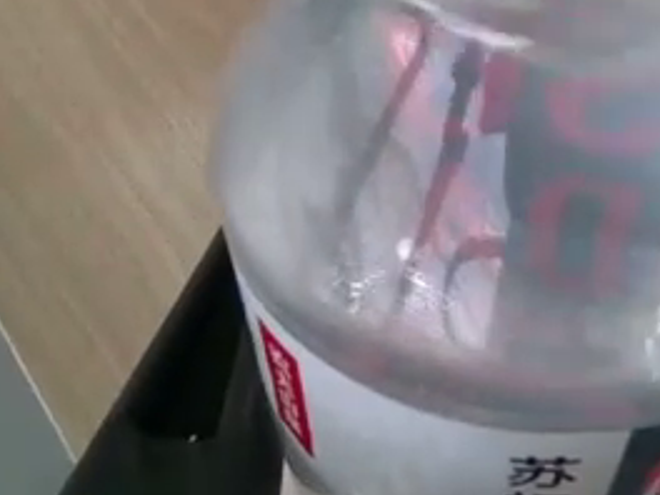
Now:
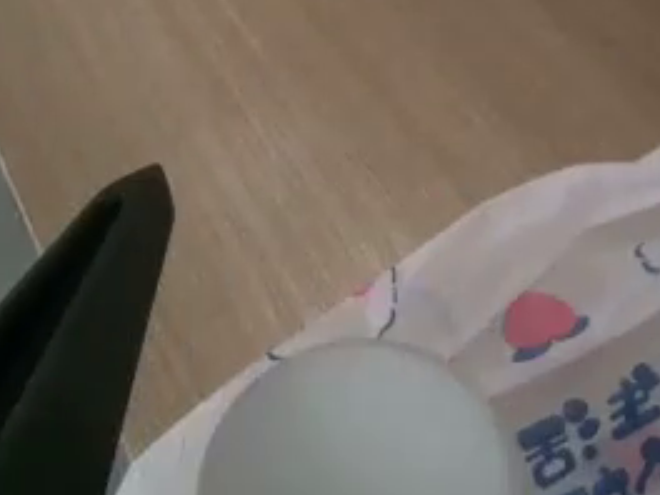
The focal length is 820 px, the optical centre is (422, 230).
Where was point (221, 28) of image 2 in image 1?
[125, 19]
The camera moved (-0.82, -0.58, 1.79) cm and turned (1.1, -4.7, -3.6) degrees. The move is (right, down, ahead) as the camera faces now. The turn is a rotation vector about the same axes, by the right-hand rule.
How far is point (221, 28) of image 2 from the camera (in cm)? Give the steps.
Match in image 1: (125, 19)
Lens distortion: small
With the camera's turn undone = (125, 19) rotated by (-1.1, 4.7, 3.6) degrees = (213, 25)
Disparity in x = 213 - 221 = -8 px, too small to triangulate
Depth ≈ 37.6 cm
